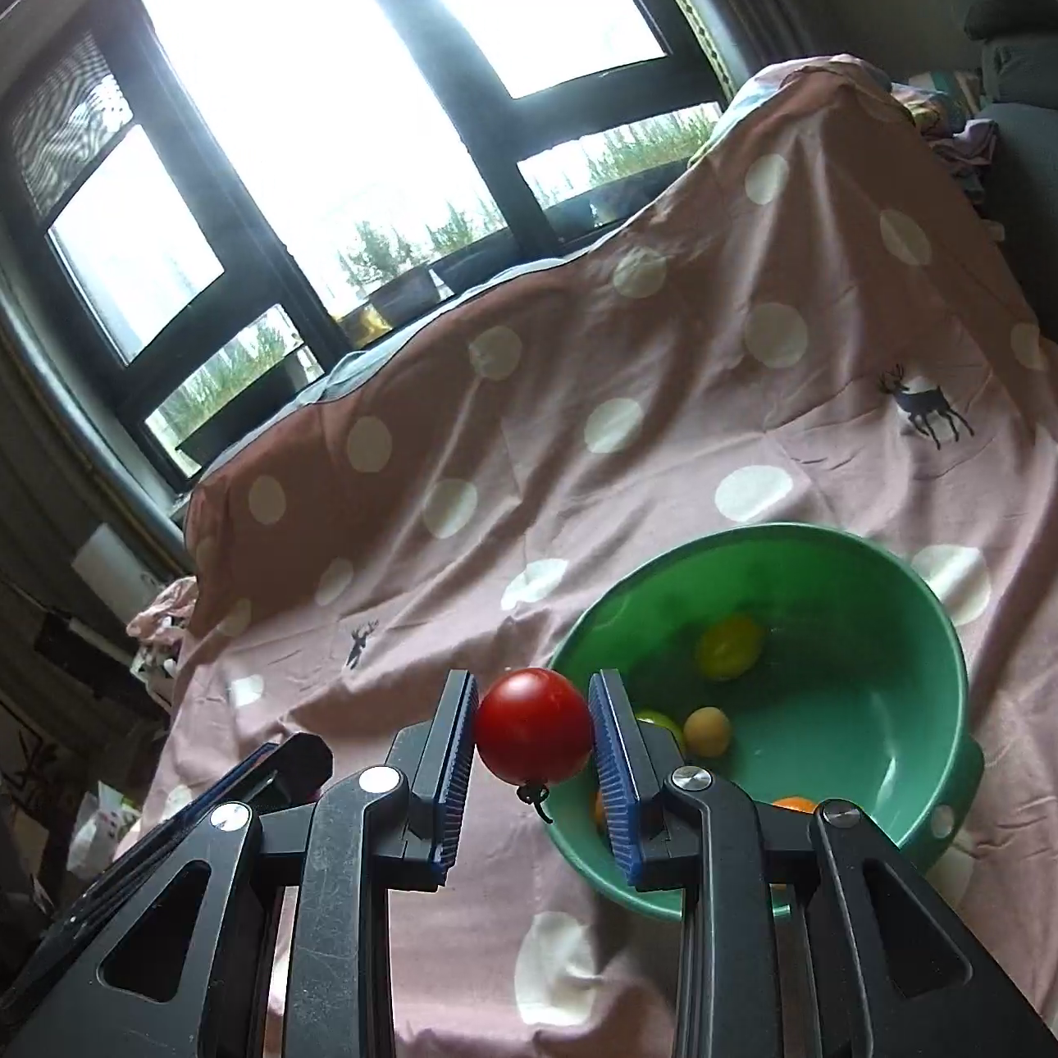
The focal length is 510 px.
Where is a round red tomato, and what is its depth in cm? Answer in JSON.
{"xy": [533, 727], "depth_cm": 10.6}
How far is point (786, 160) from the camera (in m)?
0.365
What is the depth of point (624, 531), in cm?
42.1
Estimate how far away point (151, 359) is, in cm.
100.6
